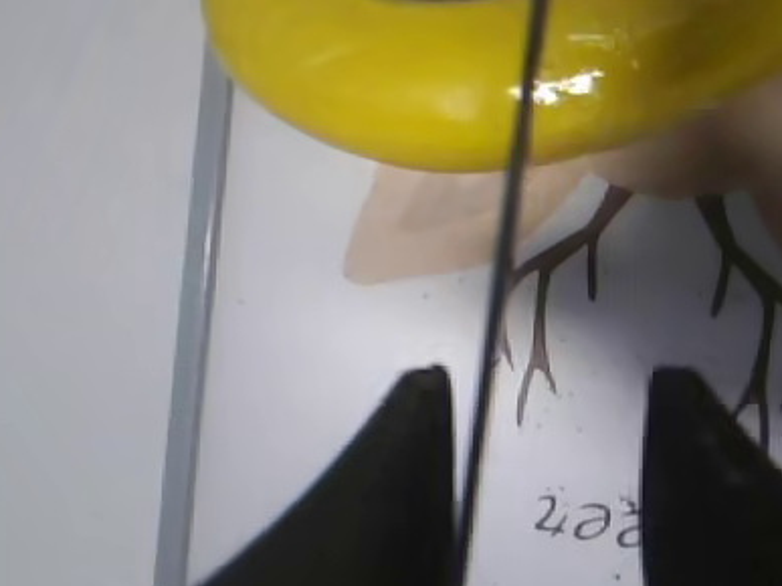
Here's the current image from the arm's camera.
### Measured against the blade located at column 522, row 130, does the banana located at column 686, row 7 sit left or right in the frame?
Right.

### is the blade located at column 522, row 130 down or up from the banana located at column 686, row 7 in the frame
Down.

